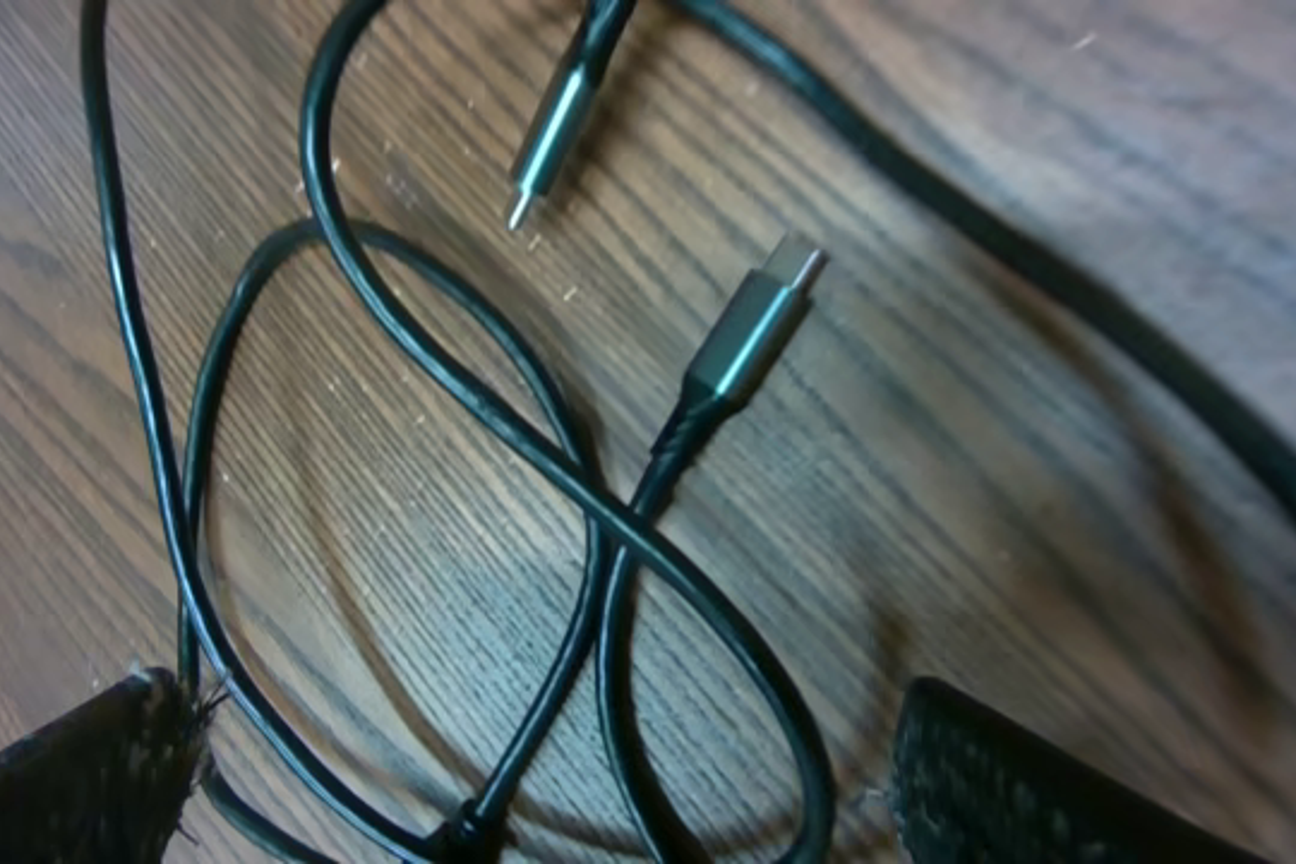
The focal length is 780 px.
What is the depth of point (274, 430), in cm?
18.3
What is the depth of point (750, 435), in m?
0.135
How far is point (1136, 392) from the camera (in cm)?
11.1
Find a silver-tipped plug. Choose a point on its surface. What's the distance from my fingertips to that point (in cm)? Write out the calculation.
Where the fingertips would meet: at (553, 714), depth ~ 9.5 cm
Silver-tipped plug: at (762, 315), depth ~ 12.7 cm
Ahead = object depth - fingertip depth = 12.7 - 9.5 = 3.2 cm
Right of the fingertips ~ 3.4 cm
Down from the fingertips ~ -5.3 cm
Distance = sqrt(ahead**2 + right**2 + down**2) = sqrt(3.2**2 + 3.4**2 + (-5.3)**2) = 7.1 cm
